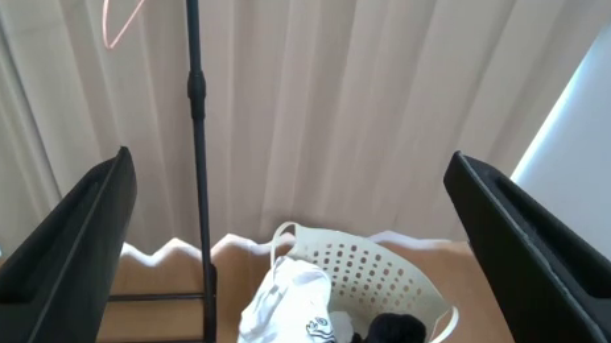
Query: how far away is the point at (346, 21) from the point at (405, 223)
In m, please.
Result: Approx. 0.843 metres.
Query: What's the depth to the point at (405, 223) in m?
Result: Approx. 1.623 metres.
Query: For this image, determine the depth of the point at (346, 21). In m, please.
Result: Approx. 1.047 metres.
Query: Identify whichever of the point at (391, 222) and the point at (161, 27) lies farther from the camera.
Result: The point at (391, 222).
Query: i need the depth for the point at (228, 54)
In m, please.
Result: Approx. 1.041 metres.
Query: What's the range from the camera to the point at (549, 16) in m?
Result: Approx. 1.127 metres.
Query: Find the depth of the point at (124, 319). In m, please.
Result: Approx. 1.256 metres.
